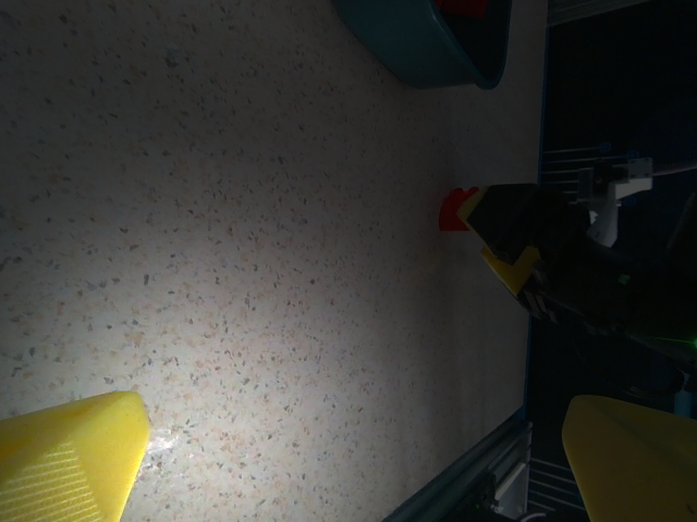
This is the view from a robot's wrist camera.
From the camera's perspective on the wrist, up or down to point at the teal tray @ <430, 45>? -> Up.
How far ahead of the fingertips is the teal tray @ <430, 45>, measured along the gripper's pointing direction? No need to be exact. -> 222mm.
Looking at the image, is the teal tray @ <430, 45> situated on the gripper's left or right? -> Right.
